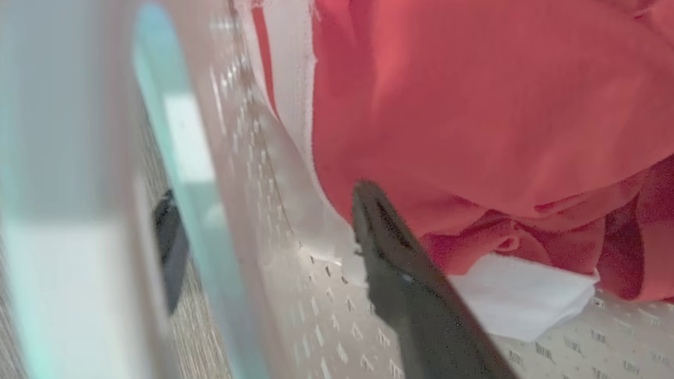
Q: How much farther than the spot at pixel (451,214) is the spot at pixel (672,275) from the camera? A rough figure will do.
A: 1 in.
Q: Which one is closer to the lens, the spot at pixel (501,190) or the spot at pixel (510,20), in this image?
A: The spot at pixel (510,20).
Q: please estimate depth for the spot at pixel (549,85)
A rough figure will do.
A: 6 in.
Q: What depth would a depth sensor at the camera report for the spot at pixel (561,88)? A rough figure will do.
A: 6 in.
Q: depth from camera for the spot at pixel (564,29)
A rough figure will do.
A: 5 in.
Q: If you measured straight from the spot at pixel (510,20) to the spot at pixel (451,214) with a ruler, what would you get? A rough figure will do.
A: 3 in.
